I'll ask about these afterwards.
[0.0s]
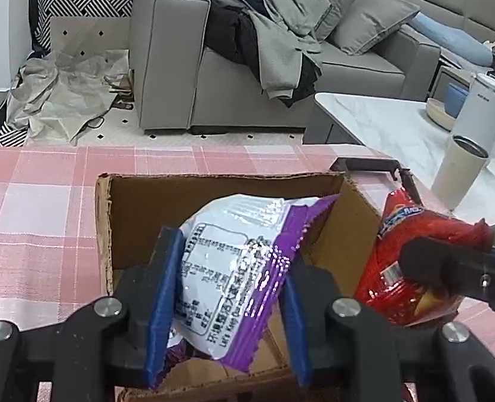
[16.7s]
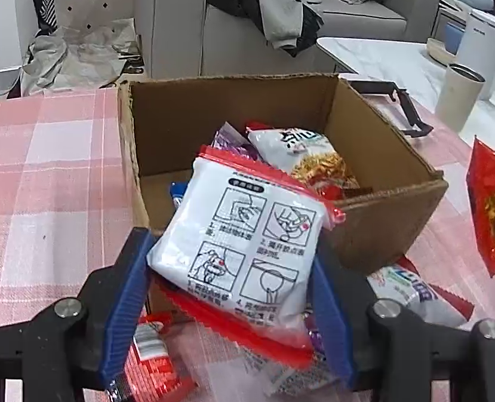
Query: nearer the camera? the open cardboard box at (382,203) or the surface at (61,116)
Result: The open cardboard box at (382,203).
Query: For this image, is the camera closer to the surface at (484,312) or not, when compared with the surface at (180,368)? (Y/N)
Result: N.
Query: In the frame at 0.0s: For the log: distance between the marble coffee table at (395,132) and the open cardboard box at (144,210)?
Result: 83.4 cm.
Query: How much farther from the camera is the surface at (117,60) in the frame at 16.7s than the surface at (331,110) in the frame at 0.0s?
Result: 55.1 cm.
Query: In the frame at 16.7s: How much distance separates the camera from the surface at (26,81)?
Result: 118.8 cm.
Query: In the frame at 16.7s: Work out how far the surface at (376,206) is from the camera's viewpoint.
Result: 21.0 cm.
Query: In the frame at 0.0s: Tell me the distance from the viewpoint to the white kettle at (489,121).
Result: 80.3 cm.
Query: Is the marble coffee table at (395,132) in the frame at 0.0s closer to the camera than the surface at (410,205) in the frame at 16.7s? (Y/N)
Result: N.
